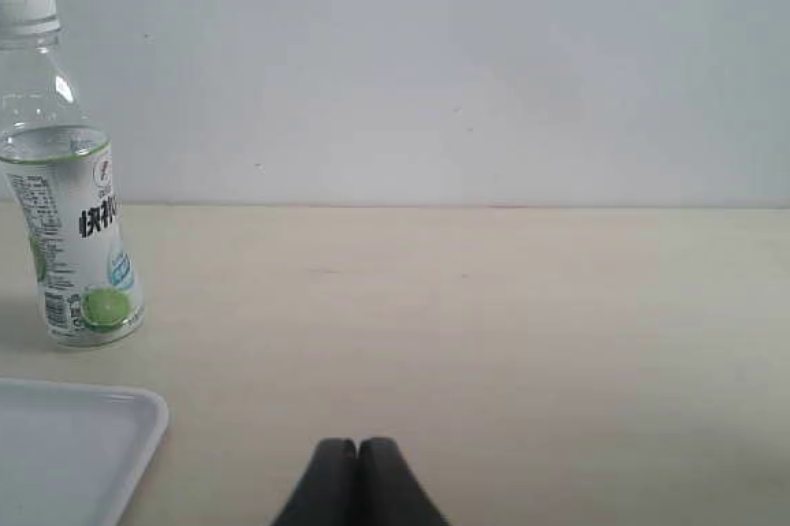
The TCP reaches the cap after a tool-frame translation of 16.7cm to the left, 8.7cm up and 27.4cm forward.
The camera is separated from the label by 43.8cm.
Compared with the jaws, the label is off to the left.
